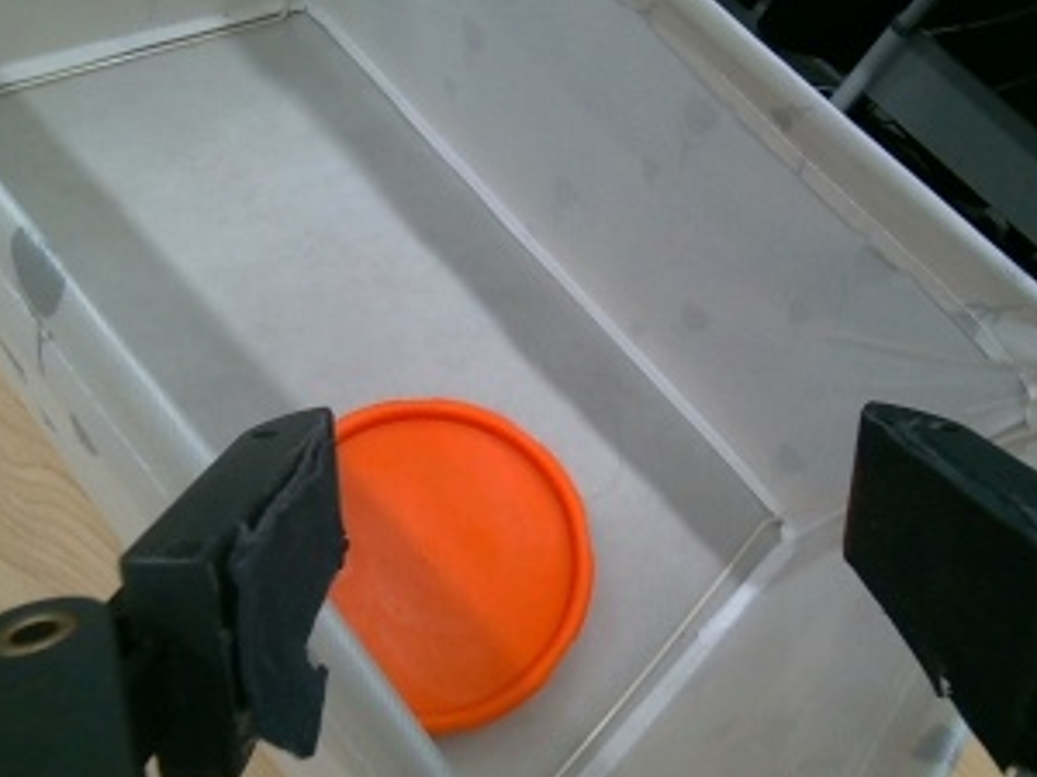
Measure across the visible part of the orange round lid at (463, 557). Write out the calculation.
Real size ≈ 14.2 cm
Endpoints: (459, 727), (467, 406)
Size in the image = sqrt((467 - 459)^2 + (727 - 406)^2) = 321 px
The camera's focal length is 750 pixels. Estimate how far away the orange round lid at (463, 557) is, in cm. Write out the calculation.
Distance = focal length * real size / size in the image = 750 * 14.2 / 321 = 33.2 cm
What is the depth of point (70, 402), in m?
0.176
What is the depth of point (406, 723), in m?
0.139
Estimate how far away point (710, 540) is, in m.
0.402
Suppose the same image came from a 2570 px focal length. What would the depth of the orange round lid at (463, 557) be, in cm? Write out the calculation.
Distance = focal length * real size / size in the image = 2570 * 14.2 / 321 = 113.7 cm
